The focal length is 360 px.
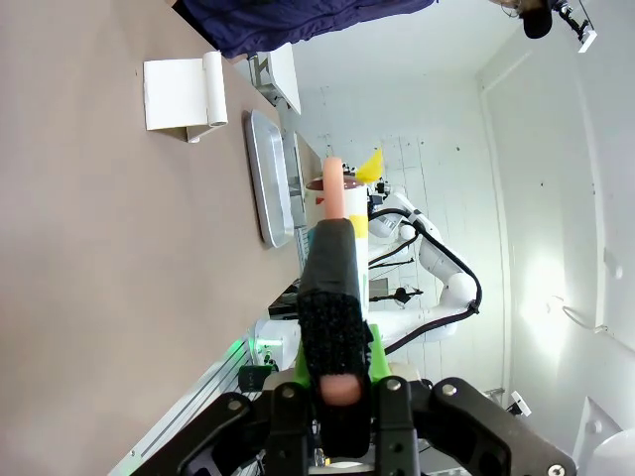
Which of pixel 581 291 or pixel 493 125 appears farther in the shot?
pixel 493 125

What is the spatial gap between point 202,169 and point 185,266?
0.187 metres

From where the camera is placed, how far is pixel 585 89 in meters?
1.777

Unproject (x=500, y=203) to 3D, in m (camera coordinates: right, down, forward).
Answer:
(2.056, -0.619, 3.815)

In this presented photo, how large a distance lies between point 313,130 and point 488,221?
2.451 meters

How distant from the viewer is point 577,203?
86.64 inches

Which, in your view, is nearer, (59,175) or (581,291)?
(59,175)

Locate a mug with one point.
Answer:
(336, 197)

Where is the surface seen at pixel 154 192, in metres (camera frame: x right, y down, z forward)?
(-0.221, -0.083, 0.425)

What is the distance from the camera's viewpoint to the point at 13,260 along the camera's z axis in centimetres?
20.3

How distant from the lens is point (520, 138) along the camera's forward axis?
2994mm

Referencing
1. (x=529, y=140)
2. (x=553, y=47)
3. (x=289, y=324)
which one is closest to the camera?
(x=289, y=324)

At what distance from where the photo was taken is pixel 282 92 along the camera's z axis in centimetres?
144.2

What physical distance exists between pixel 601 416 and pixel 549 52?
2816mm

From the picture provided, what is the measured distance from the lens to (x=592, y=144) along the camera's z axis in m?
1.871

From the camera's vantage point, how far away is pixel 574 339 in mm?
2390

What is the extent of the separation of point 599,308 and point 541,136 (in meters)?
1.530

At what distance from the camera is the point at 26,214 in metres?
0.219
